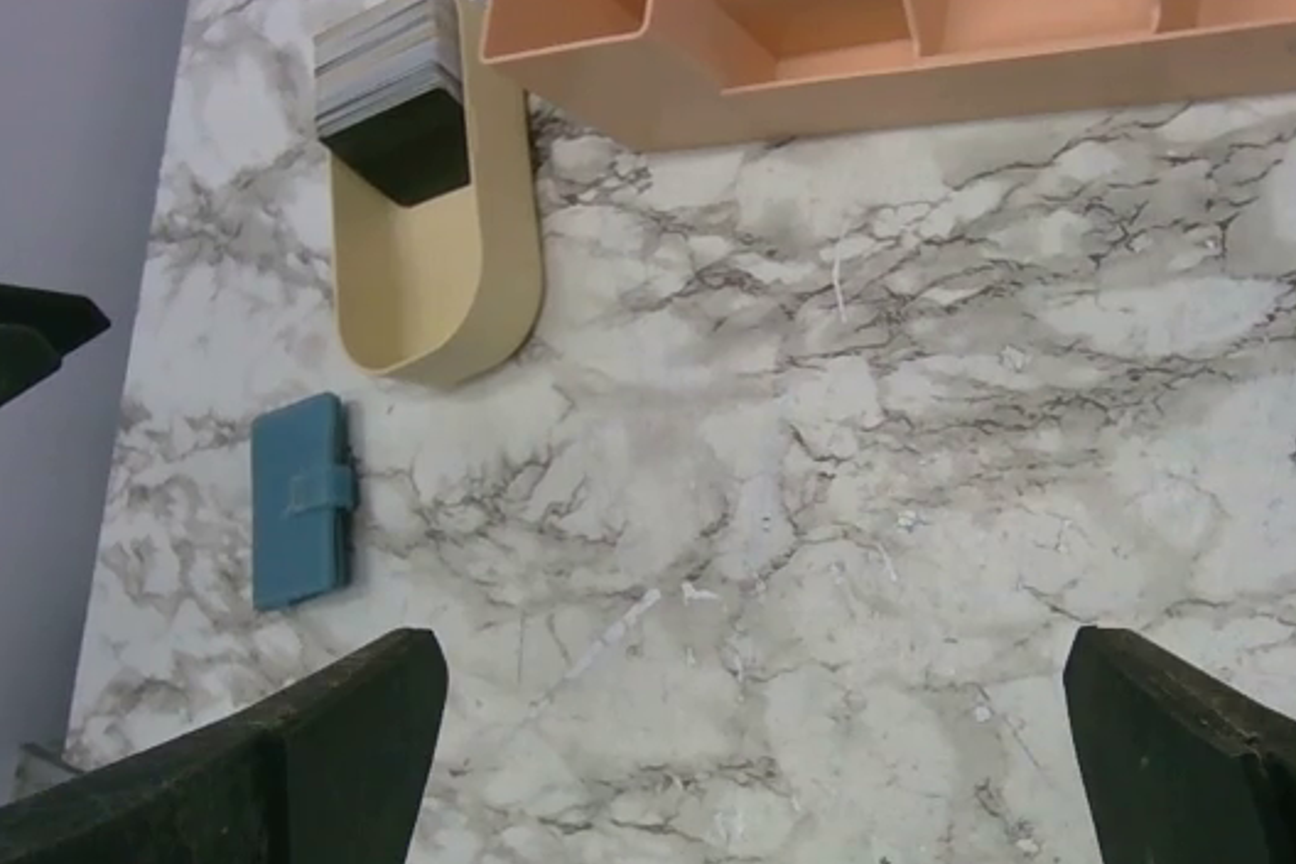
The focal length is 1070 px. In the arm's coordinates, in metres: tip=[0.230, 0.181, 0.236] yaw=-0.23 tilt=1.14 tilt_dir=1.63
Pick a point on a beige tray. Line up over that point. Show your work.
Beige tray: pixel (700, 33)
Where the gripper would land: (1151, 679)
Error right in the picture ≈ -0.127 m
Error up in the picture ≈ 0.232 m
Picture right, in the arm's axes = (cos(yaw), sin(yaw)) = (cos(-0.23), sin(-0.23)) = (0.974, -0.228)
Picture up, in the arm's axes = (-sin(yaw), cos(yaw)) = (0.228, 0.974)
Move = error right * picture right + error up * picture up = -0.127 * (0.974, -0.228) + 0.232 * (0.228, 0.974) = (-0.071, 0.255) m
Target = tip + move = (0.230, 0.181) + (-0.071, 0.255) = (0.159, 0.436) m
Distance to move = sqrt((-0.071)^2 + 0.255^2) = 0.265 m
Already lined up (within 0.02 m)? 0.265 >= 0.02, so no
